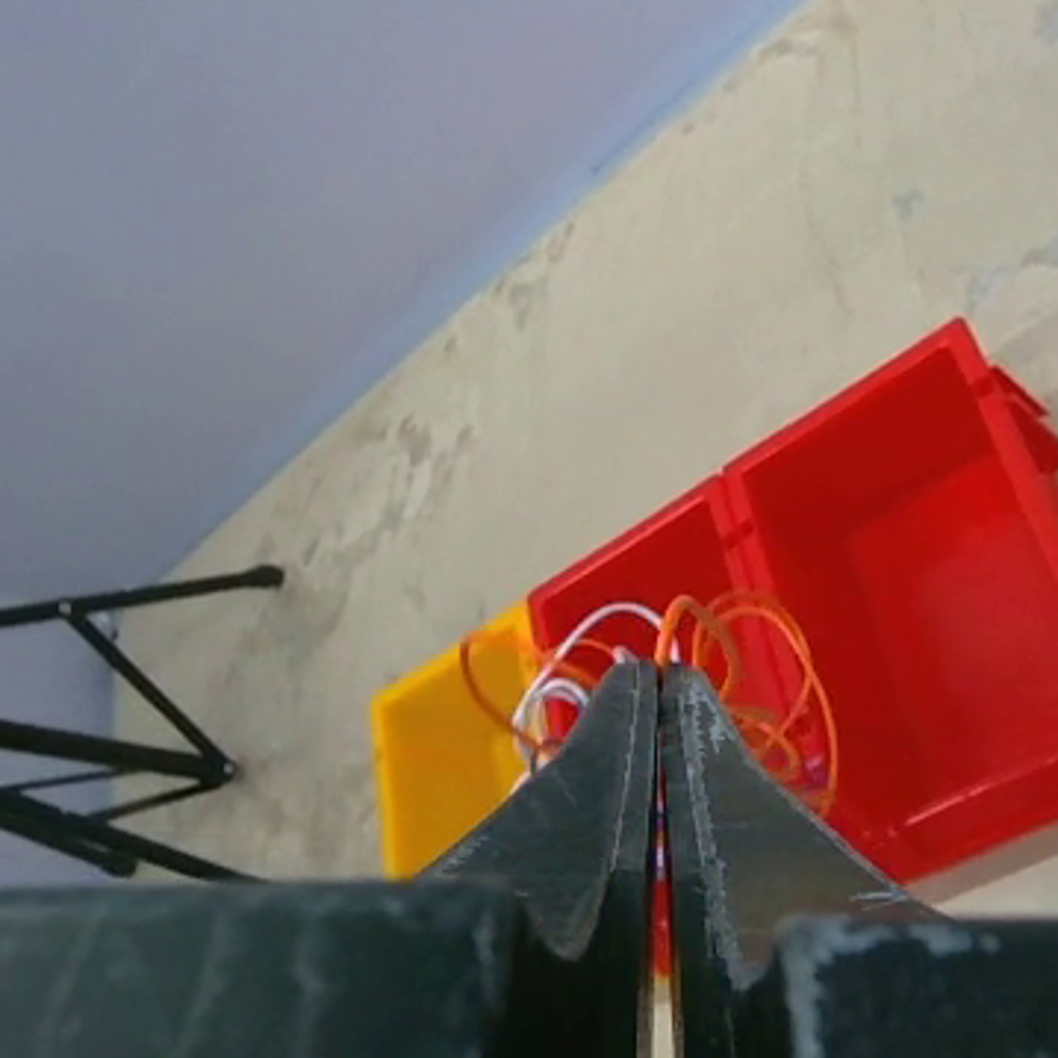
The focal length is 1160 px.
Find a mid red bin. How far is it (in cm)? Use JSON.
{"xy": [906, 520], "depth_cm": 52.3}
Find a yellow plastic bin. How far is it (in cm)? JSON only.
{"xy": [449, 764], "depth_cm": 61.6}
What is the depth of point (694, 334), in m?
0.648
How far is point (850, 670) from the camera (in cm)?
47.2
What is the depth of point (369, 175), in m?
0.748
